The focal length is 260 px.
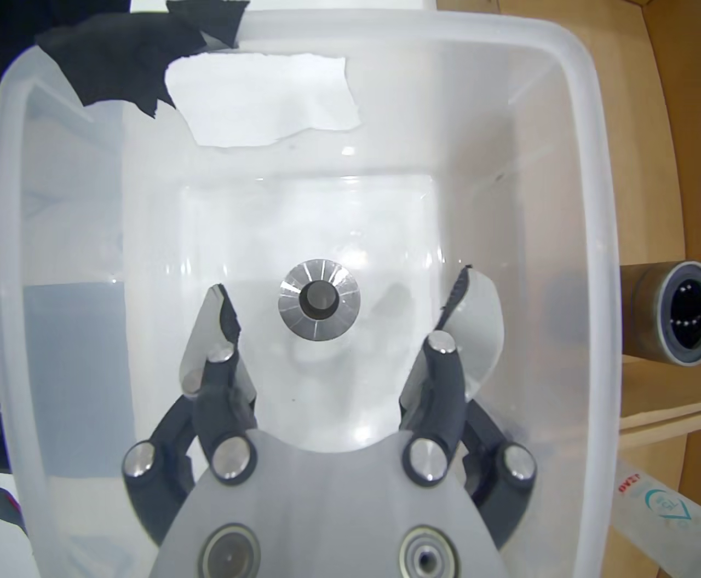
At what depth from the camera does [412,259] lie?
0.173m

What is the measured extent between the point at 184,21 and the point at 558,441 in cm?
18.9

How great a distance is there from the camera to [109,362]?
6.45 inches

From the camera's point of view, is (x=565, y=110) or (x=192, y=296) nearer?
(x=565, y=110)

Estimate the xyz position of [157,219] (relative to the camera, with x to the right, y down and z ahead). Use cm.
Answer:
(-11.7, -3.7, 16.6)

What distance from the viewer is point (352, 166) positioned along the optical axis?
0.165m

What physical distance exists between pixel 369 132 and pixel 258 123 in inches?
2.10

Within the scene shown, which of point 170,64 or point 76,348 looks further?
point 76,348

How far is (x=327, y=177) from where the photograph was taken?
171 mm

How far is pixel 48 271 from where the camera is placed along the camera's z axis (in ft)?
0.532

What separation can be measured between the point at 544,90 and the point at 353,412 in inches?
7.49

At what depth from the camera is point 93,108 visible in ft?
0.311

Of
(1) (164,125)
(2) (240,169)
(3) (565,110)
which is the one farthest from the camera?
(2) (240,169)

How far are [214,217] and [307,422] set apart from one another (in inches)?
5.81

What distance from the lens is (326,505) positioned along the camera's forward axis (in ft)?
0.165

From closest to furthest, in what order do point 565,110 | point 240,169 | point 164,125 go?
point 565,110
point 164,125
point 240,169

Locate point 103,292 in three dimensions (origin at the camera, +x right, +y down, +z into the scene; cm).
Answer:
(-15.2, 0.9, 16.4)

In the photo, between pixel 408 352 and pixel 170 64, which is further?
pixel 408 352

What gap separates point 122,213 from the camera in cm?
16.2

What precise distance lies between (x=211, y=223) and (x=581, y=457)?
0.212m

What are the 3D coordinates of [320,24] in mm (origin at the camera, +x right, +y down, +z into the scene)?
(-6, -76, 75)

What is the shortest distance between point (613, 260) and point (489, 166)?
0.071 meters

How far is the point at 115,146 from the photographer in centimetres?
12.0
